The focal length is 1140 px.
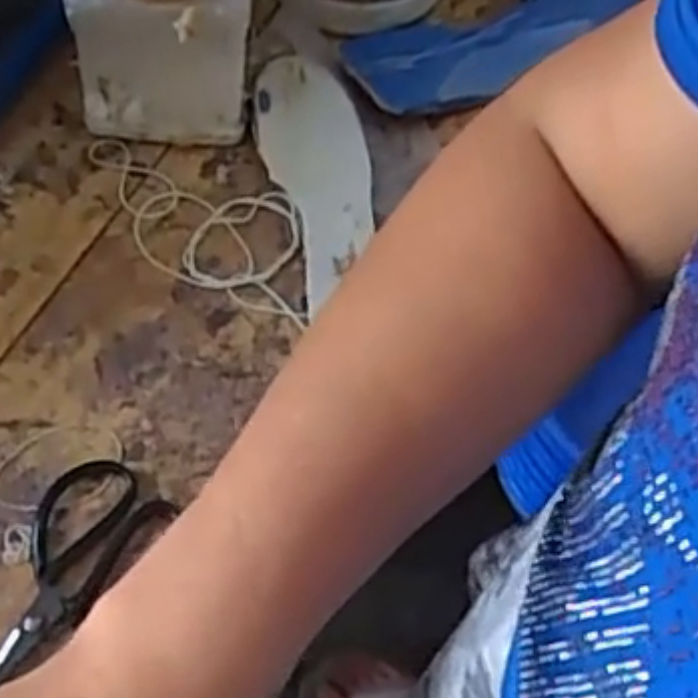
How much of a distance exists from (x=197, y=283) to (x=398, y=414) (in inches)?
17.89

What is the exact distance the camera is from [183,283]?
30.78 inches

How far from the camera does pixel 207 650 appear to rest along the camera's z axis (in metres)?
0.315

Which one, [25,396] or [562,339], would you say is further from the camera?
[25,396]

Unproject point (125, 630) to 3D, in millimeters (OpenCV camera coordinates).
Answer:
(-64, 80, 319)

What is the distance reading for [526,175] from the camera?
36.7cm

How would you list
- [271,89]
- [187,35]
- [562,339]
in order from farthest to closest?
1. [271,89]
2. [187,35]
3. [562,339]

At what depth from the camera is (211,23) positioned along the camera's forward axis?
725 millimetres

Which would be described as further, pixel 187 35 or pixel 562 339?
pixel 187 35

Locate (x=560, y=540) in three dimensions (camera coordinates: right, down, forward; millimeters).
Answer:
(70, 64, 393)

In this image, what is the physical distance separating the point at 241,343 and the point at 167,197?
0.132 meters

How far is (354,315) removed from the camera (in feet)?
1.203

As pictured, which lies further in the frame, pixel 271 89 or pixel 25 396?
pixel 271 89

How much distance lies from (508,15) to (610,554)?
0.650 meters

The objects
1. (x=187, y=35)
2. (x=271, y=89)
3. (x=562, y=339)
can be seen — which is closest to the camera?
(x=562, y=339)

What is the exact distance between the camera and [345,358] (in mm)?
354

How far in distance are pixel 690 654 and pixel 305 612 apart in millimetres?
110

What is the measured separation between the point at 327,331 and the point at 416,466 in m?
0.051

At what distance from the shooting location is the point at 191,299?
2.548ft

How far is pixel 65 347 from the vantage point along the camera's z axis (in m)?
0.752

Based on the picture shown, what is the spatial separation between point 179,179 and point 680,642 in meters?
0.598

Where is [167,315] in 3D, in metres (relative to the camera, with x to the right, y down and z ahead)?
(-0.125, -0.023, 0.768)

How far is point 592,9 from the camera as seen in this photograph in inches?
36.02
